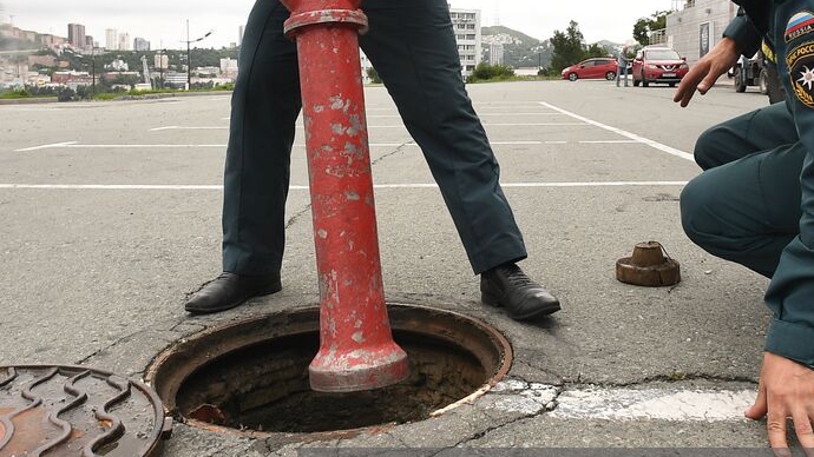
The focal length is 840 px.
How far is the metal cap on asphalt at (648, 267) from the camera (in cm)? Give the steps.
Endpoints: (615, 265), (680, 265)
Real size ≈ 21.3 cm
Apparent size = 680 − 615 = 65 px
Depth = focal length × real size / apparent size = 840 × 21.3 / 65 = 275.3 cm
